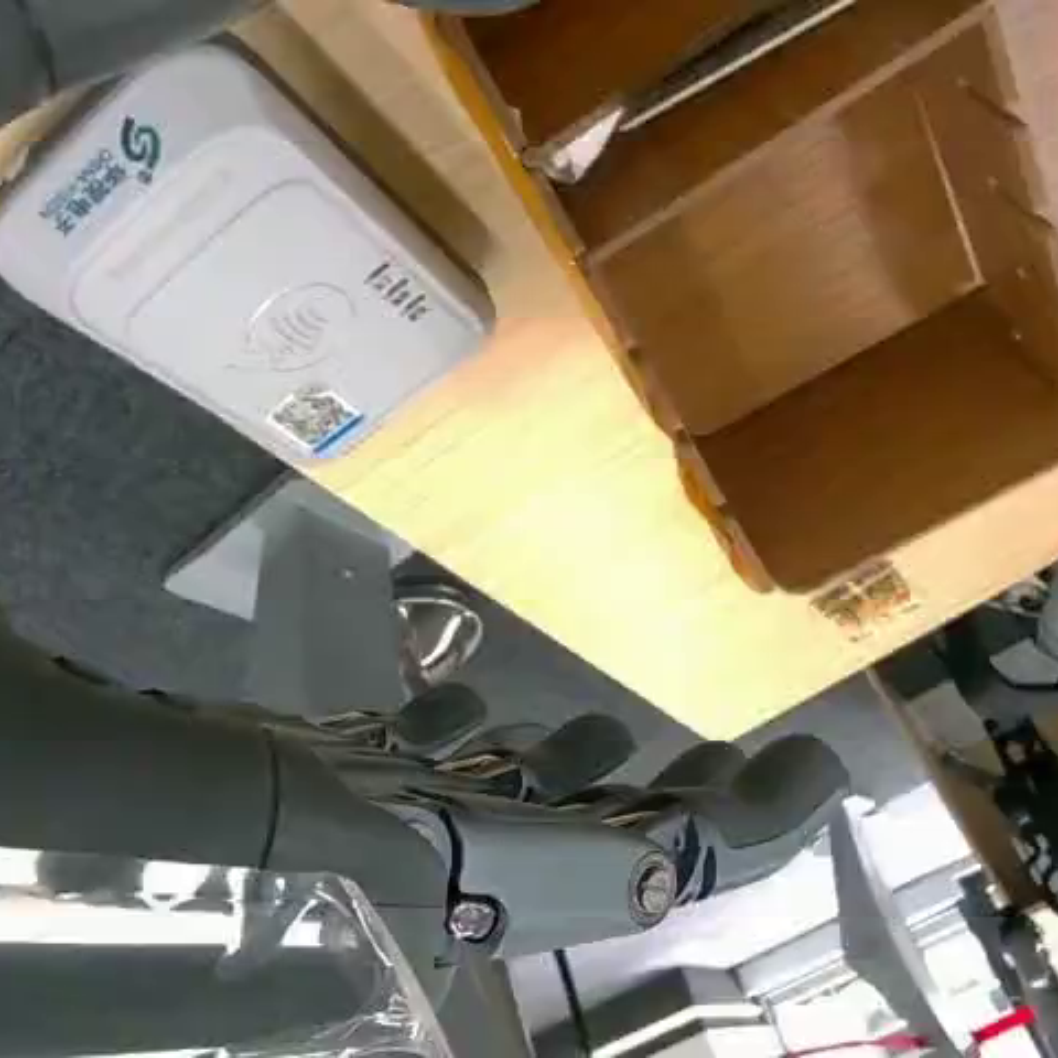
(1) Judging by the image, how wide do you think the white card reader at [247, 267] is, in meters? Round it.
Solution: I'd estimate 0.08 m.
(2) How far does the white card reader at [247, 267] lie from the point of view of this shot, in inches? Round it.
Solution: About 10 in.
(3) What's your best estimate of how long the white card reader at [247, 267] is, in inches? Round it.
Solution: Approximately 5 in.
